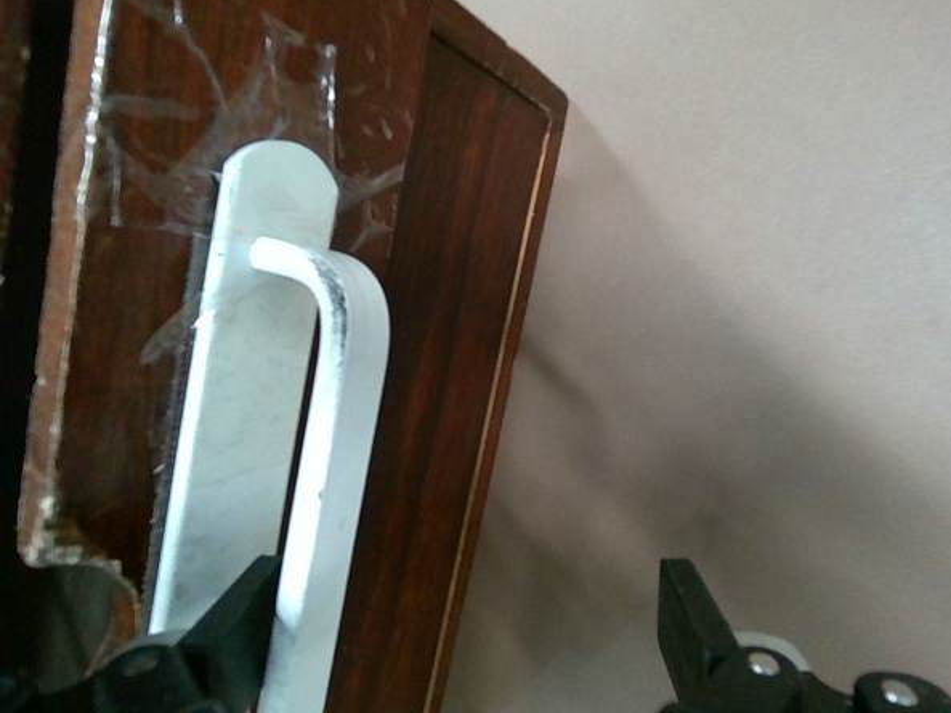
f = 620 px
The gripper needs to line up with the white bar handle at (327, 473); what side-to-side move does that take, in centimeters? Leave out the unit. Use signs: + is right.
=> -2.7
